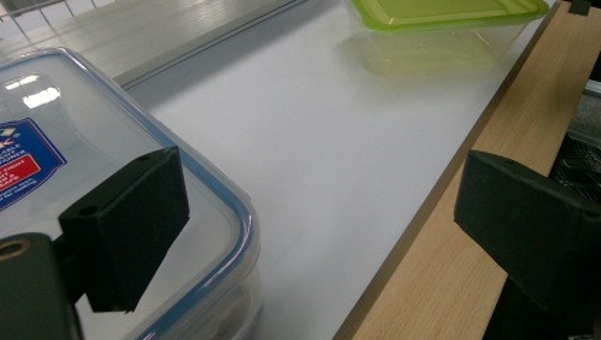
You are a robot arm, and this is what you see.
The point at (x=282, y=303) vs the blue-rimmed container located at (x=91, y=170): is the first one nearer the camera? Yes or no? Yes.
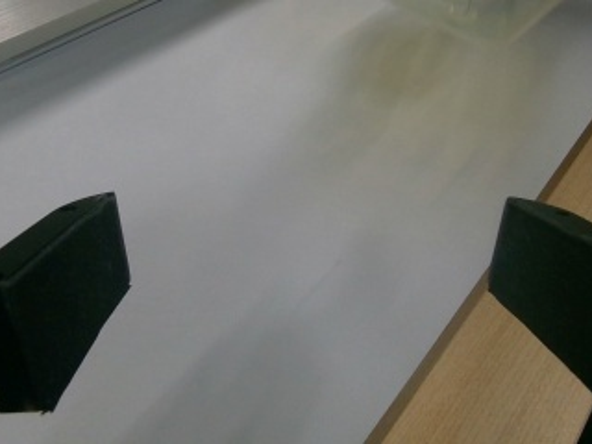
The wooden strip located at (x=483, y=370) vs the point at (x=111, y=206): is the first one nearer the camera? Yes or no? No.
